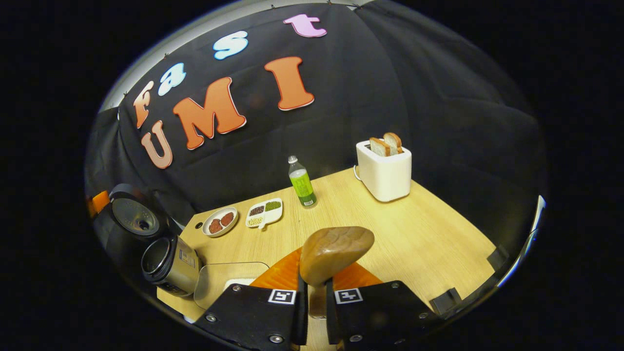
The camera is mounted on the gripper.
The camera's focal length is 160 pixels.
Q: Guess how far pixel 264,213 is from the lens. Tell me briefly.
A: I'd estimate 57.0 cm.
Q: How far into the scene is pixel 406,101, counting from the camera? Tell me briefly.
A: Its depth is about 60.3 cm.
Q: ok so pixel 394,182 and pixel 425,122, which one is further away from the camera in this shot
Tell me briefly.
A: Pixel 425,122, by depth.
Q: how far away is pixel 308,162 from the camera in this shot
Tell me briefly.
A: It's about 75.1 cm away.
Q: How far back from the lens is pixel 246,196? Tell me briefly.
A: It's about 79.4 cm away.
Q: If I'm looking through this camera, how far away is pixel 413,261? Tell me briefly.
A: It's roughly 23.6 cm from the lens.
